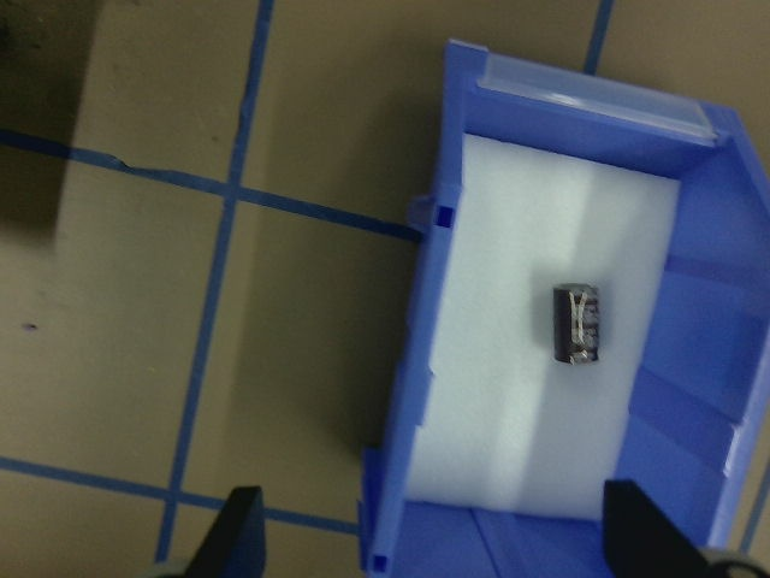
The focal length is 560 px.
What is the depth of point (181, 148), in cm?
39.9
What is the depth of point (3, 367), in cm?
41.3
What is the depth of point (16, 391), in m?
0.417
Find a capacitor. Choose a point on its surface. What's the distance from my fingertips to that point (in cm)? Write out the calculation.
Where the fingertips would meet: pixel (429, 494), depth ≈ 16.0 cm
Capacitor: pixel (575, 300), depth ≈ 40.7 cm
Forward = object depth − fingertip depth = 40.7 − 16.0 = 24.7 cm
Right of the fingertips ≈ 12.3 cm
Down from the fingertips ≈ -4.9 cm
Straight-line distance = √(forward² + right² + down²) = √(24.7² + 12.3² + (-4.9)²) = 28.0 cm
